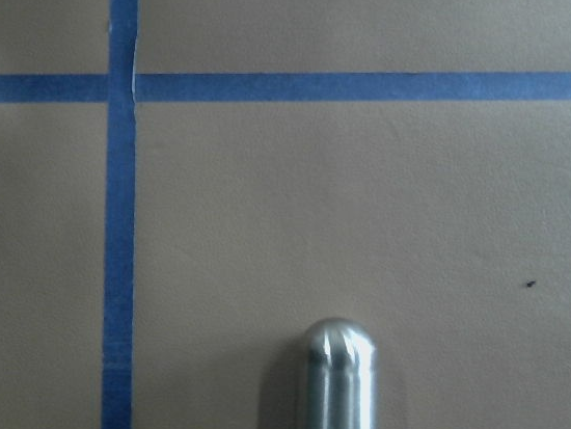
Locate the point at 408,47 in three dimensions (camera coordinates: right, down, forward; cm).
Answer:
(4.2, -5.8, 16.6)

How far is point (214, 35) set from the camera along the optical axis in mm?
166

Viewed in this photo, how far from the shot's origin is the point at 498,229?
16.2cm

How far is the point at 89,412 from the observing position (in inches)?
6.20

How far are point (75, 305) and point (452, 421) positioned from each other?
129 mm

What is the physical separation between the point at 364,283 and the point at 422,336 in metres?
0.025

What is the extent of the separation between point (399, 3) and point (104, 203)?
122 mm

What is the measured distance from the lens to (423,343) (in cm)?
15.9

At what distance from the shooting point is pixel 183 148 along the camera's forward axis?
0.536 feet

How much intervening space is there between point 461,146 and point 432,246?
0.116ft

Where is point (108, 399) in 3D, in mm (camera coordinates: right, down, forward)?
(-58, 60, 158)

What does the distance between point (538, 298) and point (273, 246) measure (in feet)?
0.294

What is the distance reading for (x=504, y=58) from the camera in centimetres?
16.6

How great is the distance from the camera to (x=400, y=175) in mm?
163

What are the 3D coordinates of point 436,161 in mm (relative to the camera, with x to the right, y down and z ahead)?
(51, -18, 163)

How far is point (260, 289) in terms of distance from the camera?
160 mm

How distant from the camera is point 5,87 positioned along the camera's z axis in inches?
6.49

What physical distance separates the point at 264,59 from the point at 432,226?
0.264ft
